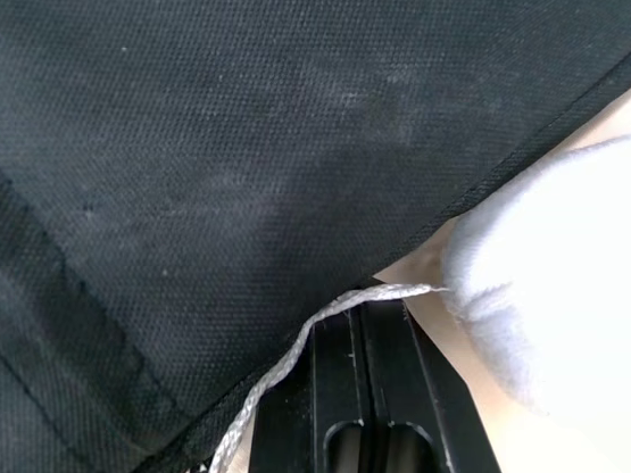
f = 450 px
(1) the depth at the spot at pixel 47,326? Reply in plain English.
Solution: Roughly 6 cm.
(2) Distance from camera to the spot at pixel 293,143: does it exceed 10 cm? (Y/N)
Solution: N
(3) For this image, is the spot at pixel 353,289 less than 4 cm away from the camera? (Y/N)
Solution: N
